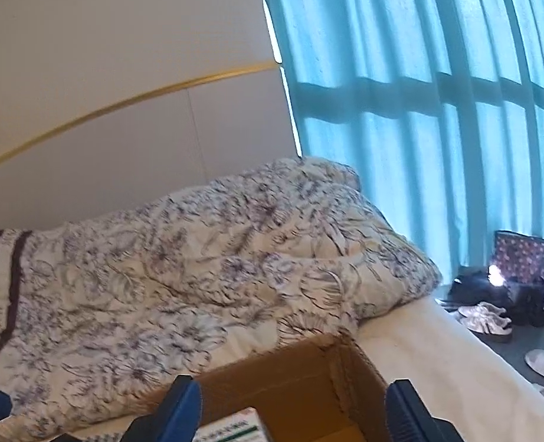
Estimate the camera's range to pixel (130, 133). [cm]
117.1 centimeters
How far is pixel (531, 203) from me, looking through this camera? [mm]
1550 millimeters
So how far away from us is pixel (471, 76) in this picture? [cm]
135.4 centimeters
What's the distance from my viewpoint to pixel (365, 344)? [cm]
53.7 centimeters
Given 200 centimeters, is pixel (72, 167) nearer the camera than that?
Yep
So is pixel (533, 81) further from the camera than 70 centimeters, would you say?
Yep
